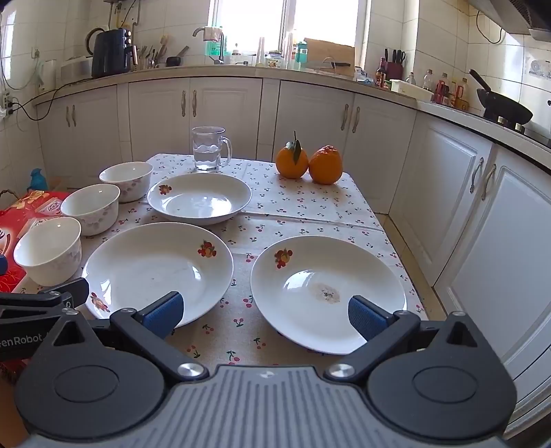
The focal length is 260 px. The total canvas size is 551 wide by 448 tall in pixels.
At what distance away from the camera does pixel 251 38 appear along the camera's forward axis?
1381 mm

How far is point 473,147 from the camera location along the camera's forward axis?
0.698 meters

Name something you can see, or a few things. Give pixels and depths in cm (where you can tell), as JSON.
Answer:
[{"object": "glass mug", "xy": [208, 148]}, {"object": "smaller plate", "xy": [199, 198], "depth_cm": 47.2}, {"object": "table", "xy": [310, 203], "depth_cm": 50.6}]

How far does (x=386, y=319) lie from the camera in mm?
90

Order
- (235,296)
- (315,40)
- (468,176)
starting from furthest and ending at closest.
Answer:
(315,40), (468,176), (235,296)

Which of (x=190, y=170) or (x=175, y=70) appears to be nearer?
(x=190, y=170)

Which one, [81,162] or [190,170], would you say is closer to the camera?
[190,170]

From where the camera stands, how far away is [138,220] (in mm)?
394

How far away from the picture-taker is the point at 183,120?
4.001 ft

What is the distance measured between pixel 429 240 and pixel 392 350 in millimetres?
1199

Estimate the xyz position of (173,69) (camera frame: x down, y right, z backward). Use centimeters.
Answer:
(-84.3, -47.3, -102.6)

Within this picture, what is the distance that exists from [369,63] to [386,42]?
0.244m

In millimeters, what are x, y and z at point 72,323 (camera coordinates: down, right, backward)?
(30, -69, -67)

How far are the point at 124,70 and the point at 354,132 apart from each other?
1.368m

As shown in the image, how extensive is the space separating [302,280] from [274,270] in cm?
3.8

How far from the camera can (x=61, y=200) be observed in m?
0.475

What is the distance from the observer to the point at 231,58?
1433 millimetres

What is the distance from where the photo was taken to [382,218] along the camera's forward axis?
151.0 centimetres
